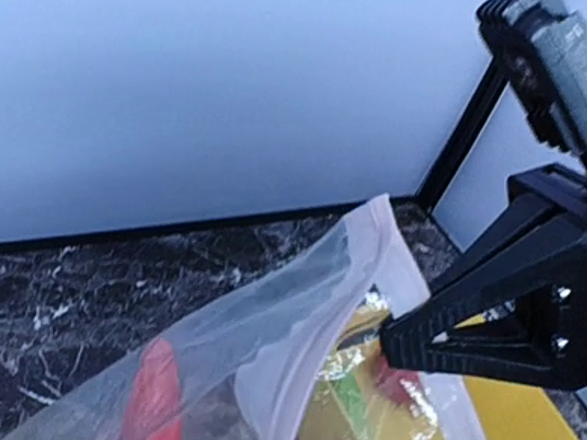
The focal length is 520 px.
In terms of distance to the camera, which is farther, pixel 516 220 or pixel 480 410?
pixel 480 410

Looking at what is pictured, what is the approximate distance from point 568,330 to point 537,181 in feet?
0.206

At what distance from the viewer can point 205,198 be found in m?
0.659

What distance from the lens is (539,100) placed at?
5.95 inches

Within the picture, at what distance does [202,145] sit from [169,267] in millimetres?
147

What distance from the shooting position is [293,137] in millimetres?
662

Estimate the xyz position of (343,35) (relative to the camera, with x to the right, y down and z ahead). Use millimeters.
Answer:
(60, -217, 583)

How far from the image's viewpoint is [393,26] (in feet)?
2.000

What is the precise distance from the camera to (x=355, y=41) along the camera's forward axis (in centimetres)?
59.9

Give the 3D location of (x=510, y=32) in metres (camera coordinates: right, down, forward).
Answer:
(0.066, -0.055, 0.139)

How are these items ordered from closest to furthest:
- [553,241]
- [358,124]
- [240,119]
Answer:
[553,241] < [240,119] < [358,124]

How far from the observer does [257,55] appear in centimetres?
54.5

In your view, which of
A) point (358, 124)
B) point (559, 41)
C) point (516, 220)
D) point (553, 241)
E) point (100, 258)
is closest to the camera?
point (559, 41)

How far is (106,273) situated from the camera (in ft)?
1.781

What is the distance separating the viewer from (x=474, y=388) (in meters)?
0.513

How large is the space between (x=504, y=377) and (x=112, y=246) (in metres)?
0.492

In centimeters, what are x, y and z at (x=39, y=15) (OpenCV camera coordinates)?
(-22.4, -18.0, 39.5)

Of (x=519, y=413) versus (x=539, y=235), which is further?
(x=519, y=413)

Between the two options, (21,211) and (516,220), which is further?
(21,211)

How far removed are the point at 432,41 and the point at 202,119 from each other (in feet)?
1.093

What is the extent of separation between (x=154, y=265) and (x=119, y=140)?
147 millimetres

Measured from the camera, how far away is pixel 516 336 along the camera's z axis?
0.183 m

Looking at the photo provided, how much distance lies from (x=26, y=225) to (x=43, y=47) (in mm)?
221
